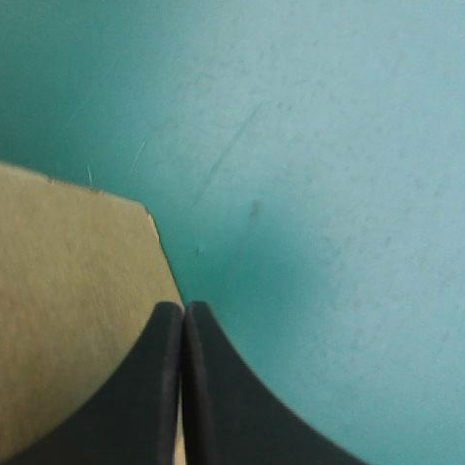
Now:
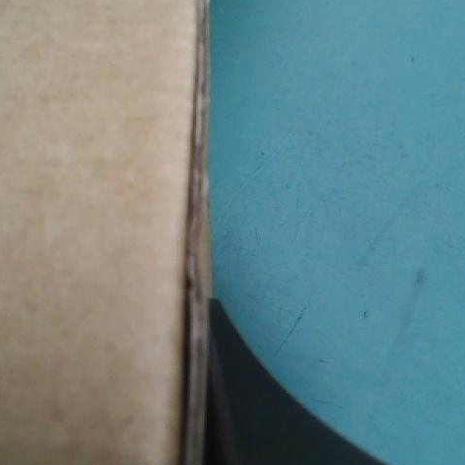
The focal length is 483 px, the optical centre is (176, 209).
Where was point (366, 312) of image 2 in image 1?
[200, 249]
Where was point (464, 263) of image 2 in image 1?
[302, 192]
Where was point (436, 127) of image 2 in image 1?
[281, 32]
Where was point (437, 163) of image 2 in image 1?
[280, 77]
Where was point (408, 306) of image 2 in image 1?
[242, 241]
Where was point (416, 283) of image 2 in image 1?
[251, 216]
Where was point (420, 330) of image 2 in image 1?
[253, 265]
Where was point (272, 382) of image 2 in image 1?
on the gripper
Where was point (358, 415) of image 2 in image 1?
hidden
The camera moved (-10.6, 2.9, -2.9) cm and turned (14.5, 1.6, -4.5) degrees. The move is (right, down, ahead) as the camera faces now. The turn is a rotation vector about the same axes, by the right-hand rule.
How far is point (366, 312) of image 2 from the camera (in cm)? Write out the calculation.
In image 1: (200, 249)
Lens distortion: small
With the camera's turn undone = (200, 249) rotated by (-14.5, -1.6, 4.5) degrees = (179, 379)
Disparity in x = 179 - 366 = -187 px
Pixels from centre = 179 - 176 = 3 px
Depth = (focal length · move right - pixels from centre · move ahead) / disparity = (483 · (-10.6) - 3 · (-2.9)) / (-187) = (-5119.8 - (-8.7)) / (-187) = -5111.1 / (-187) = 27.3 cm
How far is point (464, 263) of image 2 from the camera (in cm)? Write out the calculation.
In image 1: (302, 192)
Lens distortion: small
With the camera's turn undone = (302, 192) rotated by (-14.5, -1.6, 4.5) degrees = (287, 325)
Disparity in x = 287 - 464 = -177 px
Pixels from centre = 287 - 176 = 111 px
Depth = (focal length · move right - pixels from centre · move ahead) / disparity = (483 · (-10.6) - 111 · (-2.9)) / (-177) = (-5119.8 - (-321.9)) / (-177) = -4797.9 / (-177) = 27.1 cm
